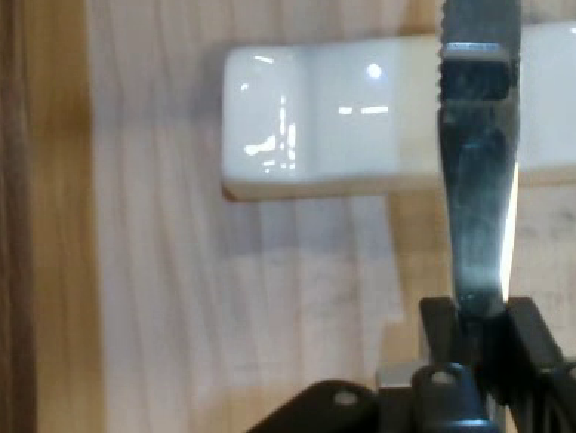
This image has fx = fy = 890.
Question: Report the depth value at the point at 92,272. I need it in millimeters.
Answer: 276 millimeters

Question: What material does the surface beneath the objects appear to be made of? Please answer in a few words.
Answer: Light-coloured wood

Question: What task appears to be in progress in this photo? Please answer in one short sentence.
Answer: A gripper appears to be holding a knife over a glossy white object.

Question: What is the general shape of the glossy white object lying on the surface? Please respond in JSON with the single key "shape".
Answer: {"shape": "rectangular with rounded corners"}

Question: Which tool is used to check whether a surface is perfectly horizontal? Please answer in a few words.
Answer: A spirit level

